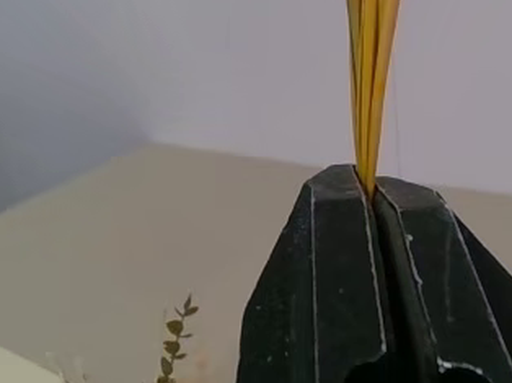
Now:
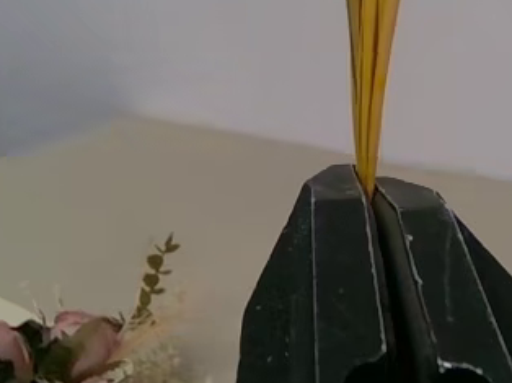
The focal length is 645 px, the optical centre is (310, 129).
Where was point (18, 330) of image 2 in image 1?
out of view
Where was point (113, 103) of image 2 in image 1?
[133, 138]
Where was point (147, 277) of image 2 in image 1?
[168, 345]
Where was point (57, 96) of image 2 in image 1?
[79, 133]
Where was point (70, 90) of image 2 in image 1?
[91, 126]
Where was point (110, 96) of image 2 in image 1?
[129, 132]
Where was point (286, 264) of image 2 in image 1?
on the gripper
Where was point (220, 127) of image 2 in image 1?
[240, 159]
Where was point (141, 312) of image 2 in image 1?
out of view
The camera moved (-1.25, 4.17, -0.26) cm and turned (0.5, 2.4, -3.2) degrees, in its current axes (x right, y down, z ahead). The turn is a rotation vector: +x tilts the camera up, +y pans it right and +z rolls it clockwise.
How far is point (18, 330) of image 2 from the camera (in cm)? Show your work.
Match in image 1: out of view, so can't triangulate
Estimated depth ≈ 30.8 cm
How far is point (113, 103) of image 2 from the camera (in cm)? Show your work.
Match in image 1: (133, 138)
Lens distortion: small
Without the rotation = (133, 138) rotated by (-0.5, -2.4, 3.2) degrees = (103, 133)
Parallax in y = 133 - 103 = 30 px
Pixels from centre = 133 - 129 = 4 px
Depth = (focal length × move down - pixels from centre × move ahead) / parallax = (645 × 4.17 - 4 × (-0.26)) / 30 = (2689.65 - (-1.04)) / 30 = 2690.69 / 30 = 89.7 cm
